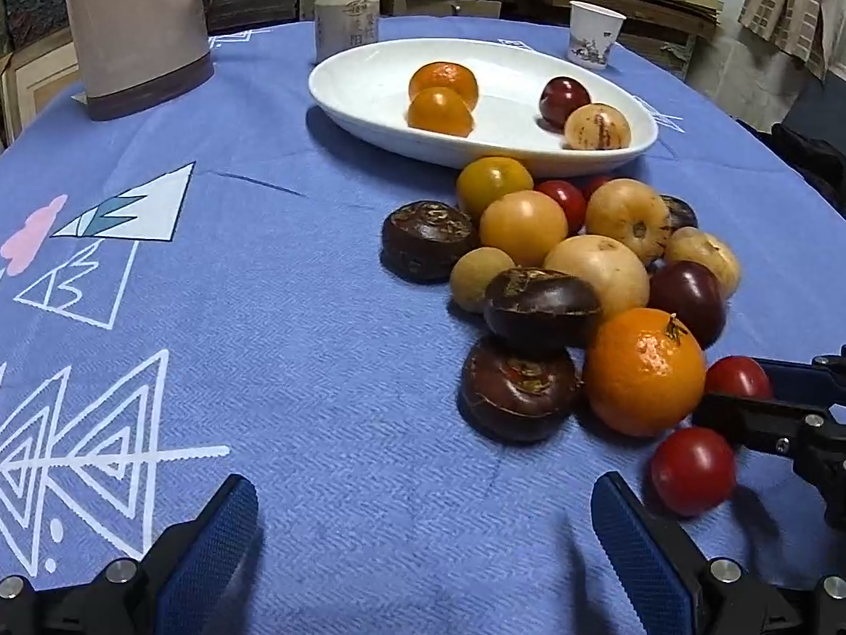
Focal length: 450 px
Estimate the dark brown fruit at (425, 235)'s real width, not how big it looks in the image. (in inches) 1.6 inches
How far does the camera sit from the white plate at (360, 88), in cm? 30.9 centimetres
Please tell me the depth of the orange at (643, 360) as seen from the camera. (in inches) 5.2 inches
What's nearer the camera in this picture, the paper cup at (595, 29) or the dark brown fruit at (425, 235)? the dark brown fruit
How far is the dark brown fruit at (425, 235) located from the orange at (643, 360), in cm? 10.1 centimetres
